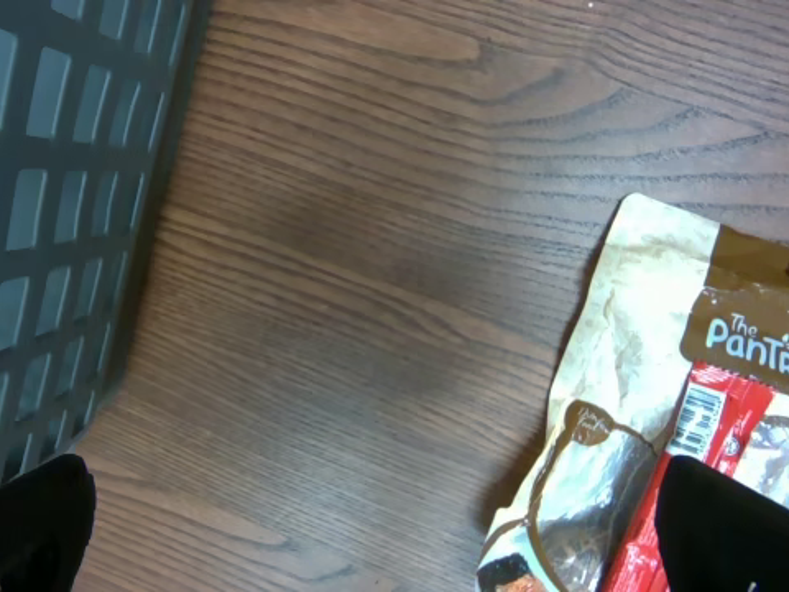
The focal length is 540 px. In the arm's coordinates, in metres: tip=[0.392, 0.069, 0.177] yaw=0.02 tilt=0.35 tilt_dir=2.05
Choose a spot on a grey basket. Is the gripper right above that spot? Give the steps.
Grey basket: at (9, 97)
Where the gripper would land: (420, 312)
Gap right in the picture ~ -0.101 m
Gap up in the picture ~ 0.077 m
Picture right, in the arm's axes = (cos(yaw), sin(yaw)) = (cos(0.02), sin(0.02)) = (1.000, 0.020)
Picture up, in the arm's axes = (-sin(yaw), cos(yaw)) = (-0.020, 1.000)
Move = gap right * picture right + gap up * picture up = -0.101 * (1.000, 0.020) + 0.077 * (-0.020, 1.000) = (-0.103, 0.075) m
Target = tip + move = (0.392, 0.069) + (-0.103, 0.075) = (0.289, 0.144) m
Distance to move = sqrt((-0.103)**2 + 0.075**2) = 0.127 m
Lined up (within 0.02 m)? 0.127 >= 0.02, so no
